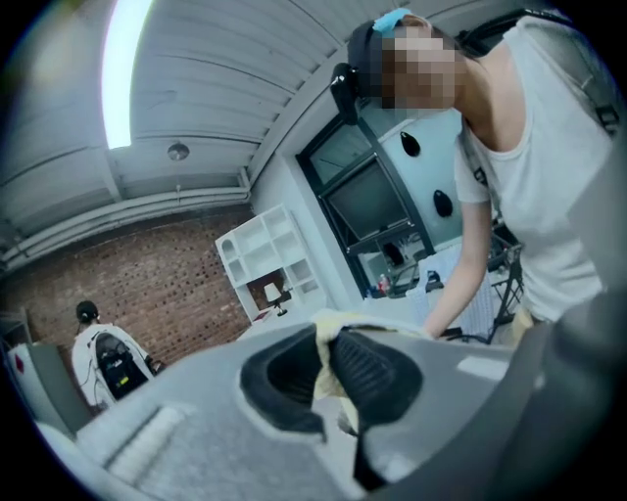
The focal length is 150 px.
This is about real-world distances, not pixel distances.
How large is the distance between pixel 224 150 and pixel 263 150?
1.793 feet

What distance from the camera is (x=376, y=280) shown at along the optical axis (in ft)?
6.01

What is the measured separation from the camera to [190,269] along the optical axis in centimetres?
145.5

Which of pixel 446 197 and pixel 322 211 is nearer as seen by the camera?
pixel 446 197

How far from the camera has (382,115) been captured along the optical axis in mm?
1109

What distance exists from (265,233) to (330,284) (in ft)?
3.25

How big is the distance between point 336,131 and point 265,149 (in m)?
0.90

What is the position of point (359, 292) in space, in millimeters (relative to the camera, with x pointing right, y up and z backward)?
(487, -583, -1780)

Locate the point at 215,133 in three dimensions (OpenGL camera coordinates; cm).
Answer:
(-121.9, 130.7, -123.9)

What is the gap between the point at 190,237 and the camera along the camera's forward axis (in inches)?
60.79

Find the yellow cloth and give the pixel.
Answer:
(326,364)

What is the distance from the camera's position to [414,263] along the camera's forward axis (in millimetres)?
1503

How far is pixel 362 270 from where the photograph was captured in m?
1.88

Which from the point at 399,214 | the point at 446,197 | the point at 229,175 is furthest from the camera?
the point at 229,175

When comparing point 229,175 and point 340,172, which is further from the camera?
point 229,175

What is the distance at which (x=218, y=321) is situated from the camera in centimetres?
150.3

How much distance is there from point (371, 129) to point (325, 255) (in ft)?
4.58

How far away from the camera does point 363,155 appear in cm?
136.3
